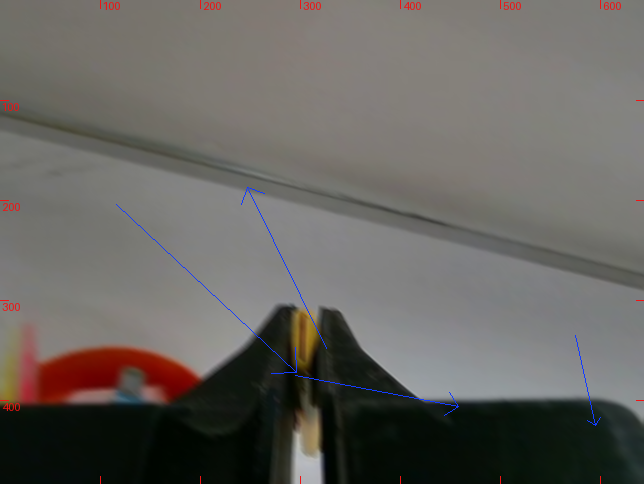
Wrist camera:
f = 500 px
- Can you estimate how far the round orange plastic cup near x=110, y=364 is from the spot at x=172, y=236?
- Around 161 mm
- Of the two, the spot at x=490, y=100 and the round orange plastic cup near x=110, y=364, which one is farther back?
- The spot at x=490, y=100
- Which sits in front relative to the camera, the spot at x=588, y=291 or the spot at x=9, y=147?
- The spot at x=9, y=147
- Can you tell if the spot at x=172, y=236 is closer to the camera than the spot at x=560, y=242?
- Yes
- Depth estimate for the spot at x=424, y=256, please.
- Around 514 mm
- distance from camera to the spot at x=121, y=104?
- Around 445 mm
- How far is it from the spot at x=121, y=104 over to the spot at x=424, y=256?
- Around 320 mm
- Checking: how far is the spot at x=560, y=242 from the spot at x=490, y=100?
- Around 253 mm
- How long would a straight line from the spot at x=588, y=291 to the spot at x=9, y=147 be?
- Around 606 mm
